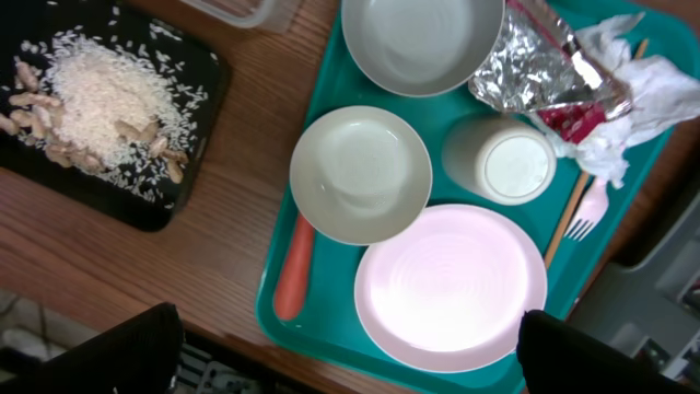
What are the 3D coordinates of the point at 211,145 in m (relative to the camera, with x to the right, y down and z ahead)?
(-0.138, -0.053, 0.352)

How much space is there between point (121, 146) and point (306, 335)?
27.7 centimetres

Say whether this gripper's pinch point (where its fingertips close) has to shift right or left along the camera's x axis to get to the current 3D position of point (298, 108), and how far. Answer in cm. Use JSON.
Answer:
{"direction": "left", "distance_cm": 4.9}

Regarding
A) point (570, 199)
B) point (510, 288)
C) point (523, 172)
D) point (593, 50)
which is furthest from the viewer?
point (510, 288)

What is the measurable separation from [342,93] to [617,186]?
263 mm

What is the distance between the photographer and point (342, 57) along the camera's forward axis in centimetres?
31.5

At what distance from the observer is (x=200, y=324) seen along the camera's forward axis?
40.9 cm

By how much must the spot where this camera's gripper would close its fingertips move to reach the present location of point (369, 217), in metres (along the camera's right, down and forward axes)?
(0.018, -0.016, 0.242)

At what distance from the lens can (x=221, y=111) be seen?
342 millimetres

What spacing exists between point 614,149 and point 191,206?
401 mm

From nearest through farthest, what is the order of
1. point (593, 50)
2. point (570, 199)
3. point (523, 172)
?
point (523, 172), point (593, 50), point (570, 199)

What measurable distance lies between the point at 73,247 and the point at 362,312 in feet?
1.08

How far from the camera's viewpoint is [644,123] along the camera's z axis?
0.29 m

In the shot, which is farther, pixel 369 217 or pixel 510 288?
pixel 510 288

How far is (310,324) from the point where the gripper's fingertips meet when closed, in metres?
0.32

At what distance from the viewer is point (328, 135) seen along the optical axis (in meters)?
0.31

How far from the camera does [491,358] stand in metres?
0.37

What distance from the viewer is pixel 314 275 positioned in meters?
0.38

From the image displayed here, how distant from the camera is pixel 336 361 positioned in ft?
1.28

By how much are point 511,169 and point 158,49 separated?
1.066 ft

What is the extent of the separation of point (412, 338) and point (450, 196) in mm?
161

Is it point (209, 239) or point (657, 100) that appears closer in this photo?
point (657, 100)

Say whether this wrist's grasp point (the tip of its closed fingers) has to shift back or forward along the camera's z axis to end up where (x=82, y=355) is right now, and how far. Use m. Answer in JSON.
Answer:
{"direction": "back", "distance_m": 0.031}

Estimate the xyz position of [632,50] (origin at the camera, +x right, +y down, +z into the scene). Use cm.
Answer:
(23.9, -12.5, 29.8)

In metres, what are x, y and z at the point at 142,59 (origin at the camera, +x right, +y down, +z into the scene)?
(-0.196, -0.130, 0.331)

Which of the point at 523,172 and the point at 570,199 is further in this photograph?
the point at 570,199

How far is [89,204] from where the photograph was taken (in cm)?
35.4
